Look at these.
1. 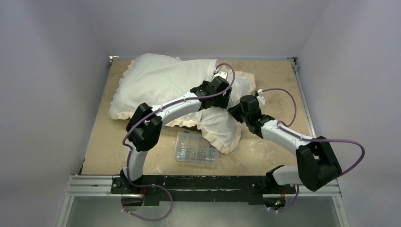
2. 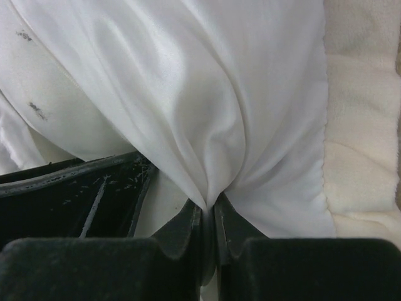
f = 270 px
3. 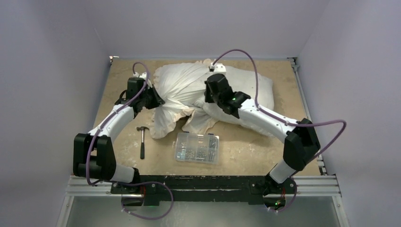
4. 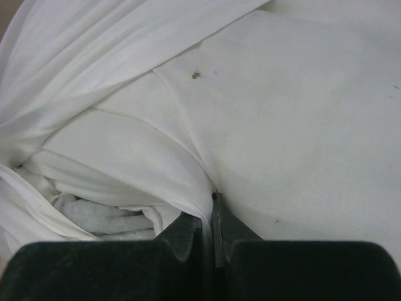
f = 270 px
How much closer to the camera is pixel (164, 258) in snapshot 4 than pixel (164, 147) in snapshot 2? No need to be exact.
9 cm

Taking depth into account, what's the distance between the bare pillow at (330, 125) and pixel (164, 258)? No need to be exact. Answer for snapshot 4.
approximately 14 cm

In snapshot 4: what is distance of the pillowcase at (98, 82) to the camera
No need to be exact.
approximately 17 cm

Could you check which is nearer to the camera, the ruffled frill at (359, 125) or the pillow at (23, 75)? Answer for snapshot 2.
the ruffled frill

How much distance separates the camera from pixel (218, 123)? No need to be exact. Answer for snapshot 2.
approximately 12 cm

